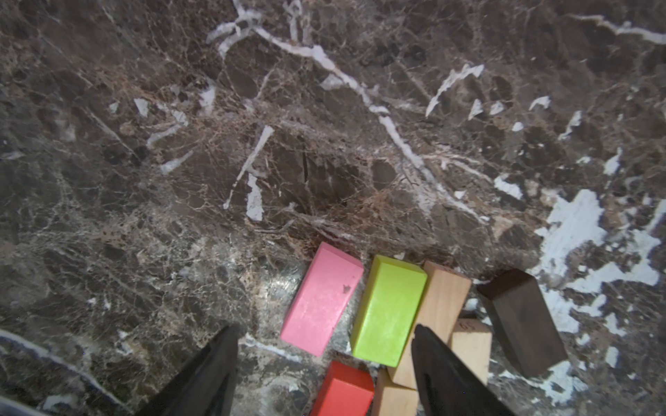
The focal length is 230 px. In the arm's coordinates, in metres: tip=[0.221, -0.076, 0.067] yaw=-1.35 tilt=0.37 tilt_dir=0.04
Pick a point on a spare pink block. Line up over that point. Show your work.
Spare pink block: at (321, 299)
Going straight down, the gripper lands at: (321, 289)
Offset right in the picture ≈ 0.000 m
Offset up in the picture ≈ -0.006 m
Picture right, in the arm's axes = (cos(yaw), sin(yaw)) = (cos(-1.35), sin(-1.35)) = (0.219, -0.976)
Picture up, in the arm's axes = (-sin(yaw), cos(yaw)) = (0.976, 0.219)
Move = offset right × picture right + offset up × picture up = 0.000 × (0.219, -0.976) + (-0.006) × (0.976, 0.219) = (-0.006, -0.001) m
New position = tip + move = (0.221, -0.076) + (-0.006, -0.001) = (0.215, -0.077) m
Distance to move = √((-0.006)² + (-0.001)²) = 0.006 m
Already lined up (within 0.02 m)? 0.006 < 0.02, so yes
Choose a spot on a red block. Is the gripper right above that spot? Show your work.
Red block: at (342, 392)
Going straight down, the gripper lands at: (321, 289)
Offset right in the picture ≈ 0.013 m
Offset up in the picture ≈ -0.065 m
Picture right, in the arm's axes = (cos(yaw), sin(yaw)) = (cos(-1.35), sin(-1.35)) = (0.219, -0.976)
Picture up, in the arm's axes = (-sin(yaw), cos(yaw)) = (0.976, 0.219)
Move = offset right × picture right + offset up × picture up = 0.013 × (0.219, -0.976) + (-0.065) × (0.976, 0.219) = (-0.061, -0.027) m
New position = tip + move = (0.221, -0.076) + (-0.061, -0.027) = (0.160, -0.103) m
Distance to move = √((-0.061)² + (-0.027)²) = 0.067 m
Lined up (within 0.02 m)? 0.067 ≥ 0.02, so no
